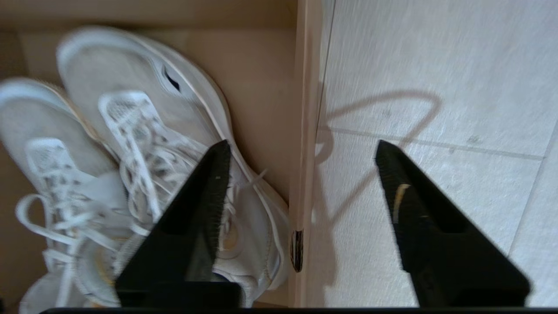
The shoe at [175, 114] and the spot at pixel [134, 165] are 57 mm apart.
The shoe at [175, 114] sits 253 mm from the camera.
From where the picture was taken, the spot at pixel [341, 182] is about 288 mm away.
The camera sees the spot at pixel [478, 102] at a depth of 250 mm.
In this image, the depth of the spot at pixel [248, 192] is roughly 251 mm.
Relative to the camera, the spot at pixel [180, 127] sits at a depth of 251 mm.
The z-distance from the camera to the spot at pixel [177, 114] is 253 mm.
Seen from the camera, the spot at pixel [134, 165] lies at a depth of 242 mm.
